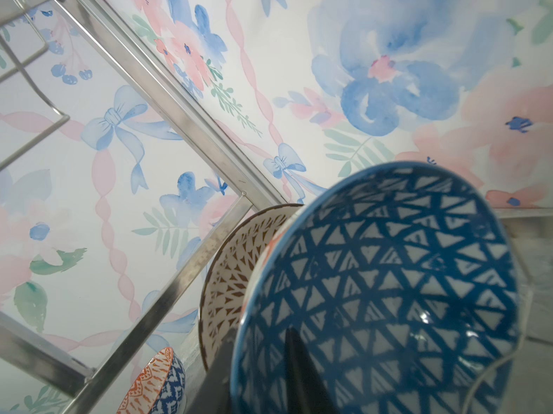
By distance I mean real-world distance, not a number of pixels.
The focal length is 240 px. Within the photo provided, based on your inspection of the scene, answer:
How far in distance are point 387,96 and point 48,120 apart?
1.861 ft

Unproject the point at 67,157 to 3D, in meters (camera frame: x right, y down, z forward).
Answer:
(-0.401, -0.089, 0.430)

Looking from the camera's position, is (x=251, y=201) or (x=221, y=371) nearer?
(x=221, y=371)

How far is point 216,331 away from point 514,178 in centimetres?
24.4

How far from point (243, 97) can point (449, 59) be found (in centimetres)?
28.2

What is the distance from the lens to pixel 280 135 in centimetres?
39.0

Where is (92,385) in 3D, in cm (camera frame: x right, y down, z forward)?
(-11.1, 10.1, 13.5)

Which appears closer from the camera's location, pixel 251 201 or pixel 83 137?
pixel 251 201

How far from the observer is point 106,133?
1.509 feet

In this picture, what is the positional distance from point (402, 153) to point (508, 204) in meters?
0.092

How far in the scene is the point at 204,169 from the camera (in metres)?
0.542

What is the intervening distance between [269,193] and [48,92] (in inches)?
18.52

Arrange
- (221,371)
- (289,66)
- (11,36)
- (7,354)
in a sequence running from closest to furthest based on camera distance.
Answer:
(221,371) → (7,354) → (289,66) → (11,36)

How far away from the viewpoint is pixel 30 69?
16.08 inches

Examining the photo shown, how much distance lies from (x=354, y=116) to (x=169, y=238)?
436 millimetres

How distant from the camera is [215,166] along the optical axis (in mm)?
189

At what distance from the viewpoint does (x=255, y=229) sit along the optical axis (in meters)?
0.139

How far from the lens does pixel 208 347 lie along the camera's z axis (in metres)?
0.118

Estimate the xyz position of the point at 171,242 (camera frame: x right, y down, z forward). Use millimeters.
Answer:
(-236, 73, 511)

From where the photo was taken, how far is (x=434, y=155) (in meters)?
0.230

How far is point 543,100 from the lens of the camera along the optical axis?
0.507 ft

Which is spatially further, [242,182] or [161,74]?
[161,74]

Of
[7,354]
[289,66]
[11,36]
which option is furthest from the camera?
[11,36]
